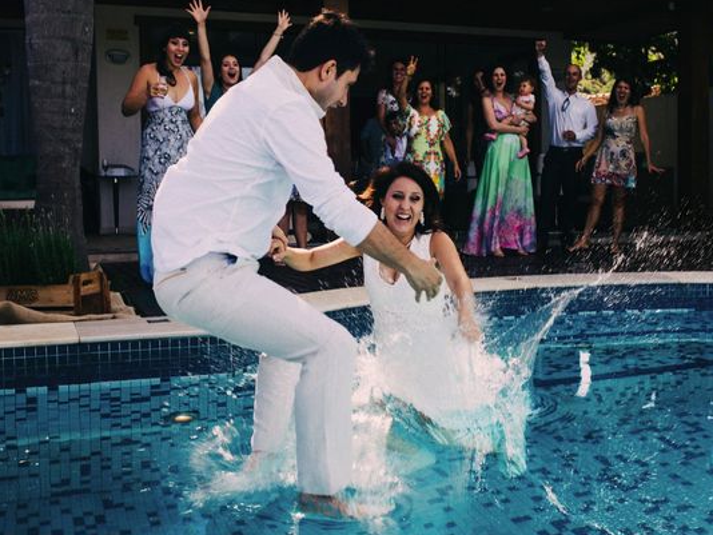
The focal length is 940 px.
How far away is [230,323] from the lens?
8.91ft

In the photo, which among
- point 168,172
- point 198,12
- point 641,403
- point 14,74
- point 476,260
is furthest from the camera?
point 14,74

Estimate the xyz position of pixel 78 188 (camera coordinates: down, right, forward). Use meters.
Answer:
(-0.53, -1.85, 6.34)

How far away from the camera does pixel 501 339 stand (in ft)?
19.5

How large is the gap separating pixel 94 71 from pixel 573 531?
9.69 m

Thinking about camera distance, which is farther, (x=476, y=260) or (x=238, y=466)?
(x=476, y=260)

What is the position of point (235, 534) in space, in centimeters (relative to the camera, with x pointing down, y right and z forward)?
(82, -37, 292)

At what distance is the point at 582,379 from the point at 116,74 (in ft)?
26.3

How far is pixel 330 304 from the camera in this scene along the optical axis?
5.59 metres

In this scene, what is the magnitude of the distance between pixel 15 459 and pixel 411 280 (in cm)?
202

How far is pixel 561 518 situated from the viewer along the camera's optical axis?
3.02 m

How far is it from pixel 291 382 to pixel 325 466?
42 cm

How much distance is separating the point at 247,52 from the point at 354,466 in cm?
944

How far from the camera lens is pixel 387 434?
3895 mm

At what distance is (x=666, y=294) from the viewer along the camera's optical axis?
671 centimetres

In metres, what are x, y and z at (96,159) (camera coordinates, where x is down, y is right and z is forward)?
(-1.32, -3.15, 11.54)

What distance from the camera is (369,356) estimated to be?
14.5ft

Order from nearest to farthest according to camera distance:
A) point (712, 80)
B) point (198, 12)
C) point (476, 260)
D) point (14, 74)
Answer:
1. point (198, 12)
2. point (476, 260)
3. point (14, 74)
4. point (712, 80)

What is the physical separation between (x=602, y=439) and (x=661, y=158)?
1174 centimetres

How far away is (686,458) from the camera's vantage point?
3.64 meters

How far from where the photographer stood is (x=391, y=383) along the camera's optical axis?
4091 mm

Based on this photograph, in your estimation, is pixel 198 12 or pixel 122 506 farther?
pixel 198 12

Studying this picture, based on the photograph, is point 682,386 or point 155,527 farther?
point 682,386
